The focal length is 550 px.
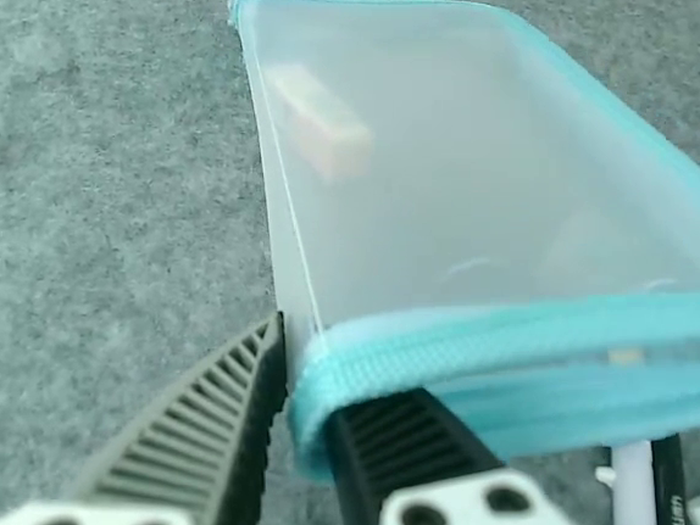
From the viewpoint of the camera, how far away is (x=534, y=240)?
0.654 ft

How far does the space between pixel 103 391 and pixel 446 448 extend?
0.449 feet

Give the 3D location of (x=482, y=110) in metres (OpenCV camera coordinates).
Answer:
(0.056, -0.065, 0.233)

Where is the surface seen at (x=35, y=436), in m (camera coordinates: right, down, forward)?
(-0.099, 0.055, 0.176)

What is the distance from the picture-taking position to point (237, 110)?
0.237 m

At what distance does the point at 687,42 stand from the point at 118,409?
30.8 cm

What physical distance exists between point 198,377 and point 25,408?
0.356ft

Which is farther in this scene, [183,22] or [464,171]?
[183,22]

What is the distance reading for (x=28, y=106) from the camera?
0.229 metres

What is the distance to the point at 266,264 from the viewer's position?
20.7 cm

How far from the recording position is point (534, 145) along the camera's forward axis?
22.3 cm

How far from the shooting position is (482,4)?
0.270m

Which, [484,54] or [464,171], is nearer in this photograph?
[464,171]

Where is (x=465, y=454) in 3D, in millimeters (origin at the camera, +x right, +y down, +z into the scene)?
(18, 29, 84)

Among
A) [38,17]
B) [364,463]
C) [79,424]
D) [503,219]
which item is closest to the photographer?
[364,463]

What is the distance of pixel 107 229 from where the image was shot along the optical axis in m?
0.208

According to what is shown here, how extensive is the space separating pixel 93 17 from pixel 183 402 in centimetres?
22.5

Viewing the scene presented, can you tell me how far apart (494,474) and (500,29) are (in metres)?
0.235

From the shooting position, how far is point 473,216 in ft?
0.668

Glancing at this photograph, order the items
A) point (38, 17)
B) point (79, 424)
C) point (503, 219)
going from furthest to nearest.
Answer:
point (38, 17) → point (503, 219) → point (79, 424)

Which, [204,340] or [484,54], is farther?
[484,54]

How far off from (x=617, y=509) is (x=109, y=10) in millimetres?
289

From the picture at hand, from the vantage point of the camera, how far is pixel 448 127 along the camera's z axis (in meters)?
0.226
